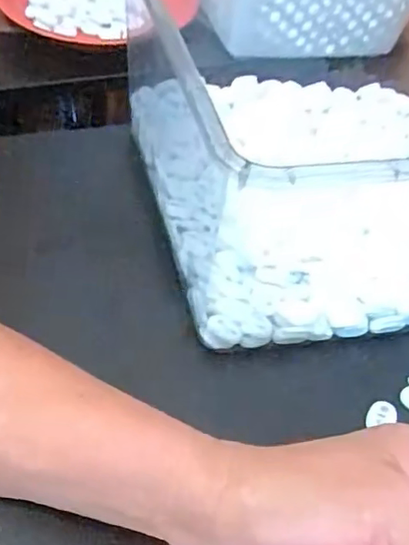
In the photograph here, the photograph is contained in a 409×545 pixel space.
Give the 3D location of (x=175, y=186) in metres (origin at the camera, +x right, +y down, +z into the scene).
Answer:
(-0.023, -0.056, 0.430)

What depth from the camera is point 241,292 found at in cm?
37.4

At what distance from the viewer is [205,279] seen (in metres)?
0.380

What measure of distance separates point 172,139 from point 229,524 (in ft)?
1.052

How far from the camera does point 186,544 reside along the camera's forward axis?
0.225 metres

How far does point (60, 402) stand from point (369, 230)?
26.0cm

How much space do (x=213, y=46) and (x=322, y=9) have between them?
10.8 centimetres

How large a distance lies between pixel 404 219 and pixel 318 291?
0.092 meters

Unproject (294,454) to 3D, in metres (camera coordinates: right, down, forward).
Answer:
(0.035, 0.074, 0.228)

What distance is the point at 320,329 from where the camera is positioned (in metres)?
0.367

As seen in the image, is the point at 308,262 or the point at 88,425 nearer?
the point at 88,425

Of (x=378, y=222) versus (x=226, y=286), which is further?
(x=378, y=222)

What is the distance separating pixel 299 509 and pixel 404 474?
0.041 meters

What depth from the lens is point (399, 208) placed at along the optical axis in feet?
1.430

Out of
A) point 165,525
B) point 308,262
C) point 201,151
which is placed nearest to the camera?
point 165,525

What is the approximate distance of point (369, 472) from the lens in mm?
213

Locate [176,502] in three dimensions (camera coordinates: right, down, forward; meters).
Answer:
(-0.011, 0.091, 0.216)

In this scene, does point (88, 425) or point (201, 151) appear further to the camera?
point (201, 151)

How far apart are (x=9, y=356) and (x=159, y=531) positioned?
105mm

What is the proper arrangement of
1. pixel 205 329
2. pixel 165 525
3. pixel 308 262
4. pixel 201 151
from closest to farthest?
1. pixel 165 525
2. pixel 205 329
3. pixel 308 262
4. pixel 201 151

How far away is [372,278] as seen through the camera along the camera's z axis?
0.397 m

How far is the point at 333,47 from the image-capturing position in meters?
0.646

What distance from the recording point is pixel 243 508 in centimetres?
20.8
